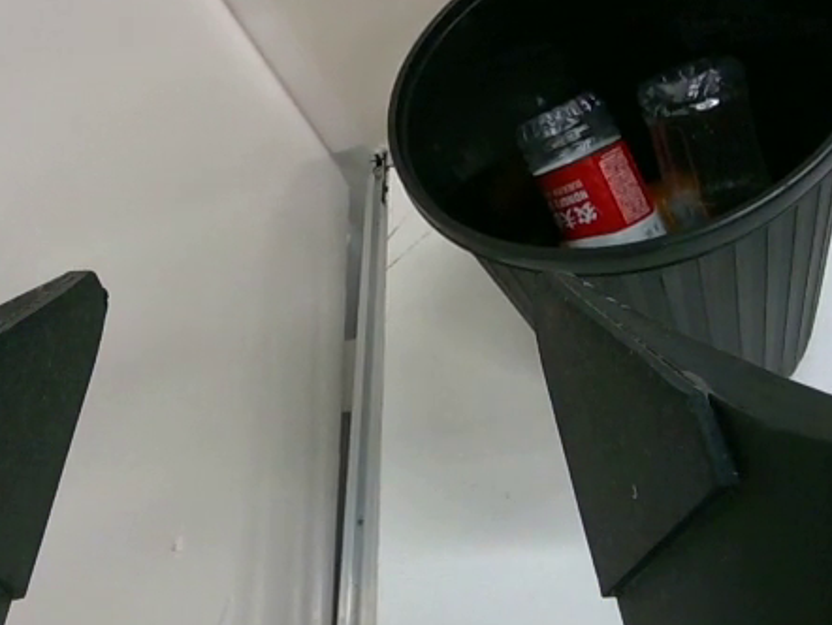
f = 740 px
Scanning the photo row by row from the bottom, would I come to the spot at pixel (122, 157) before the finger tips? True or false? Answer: False.
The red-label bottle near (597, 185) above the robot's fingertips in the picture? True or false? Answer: True.
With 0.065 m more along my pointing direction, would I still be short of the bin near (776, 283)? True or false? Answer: True.
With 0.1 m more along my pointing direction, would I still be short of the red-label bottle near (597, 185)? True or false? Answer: True.
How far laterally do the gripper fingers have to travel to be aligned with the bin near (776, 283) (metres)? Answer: 0.216 m to the right.
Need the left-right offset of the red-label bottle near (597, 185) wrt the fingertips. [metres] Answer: 0.162 m to the right.
